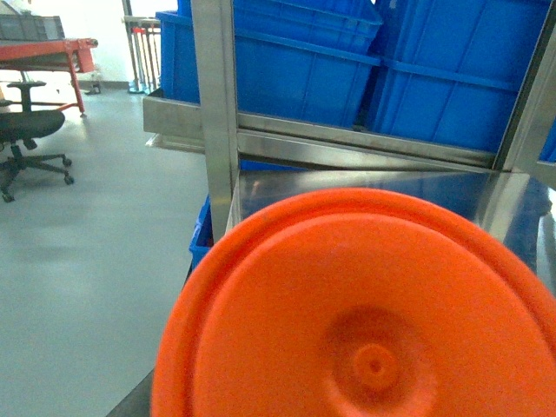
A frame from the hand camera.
What's the range from the camera to the upright steel post at (215, 114)?
1: 2773 mm
2: 655 mm
3: 5706 mm
4: 1348 mm
2
How far into the scene is point (442, 129), counting from the camera?
1: 784 mm
2: 360 mm
1
i need the depth for point (539, 29)
1: 148 mm
2: 678 mm
3: 408 mm
4: 245 mm
2
Estimate depth: point (244, 147).
1: 709 mm
2: 325 mm
1
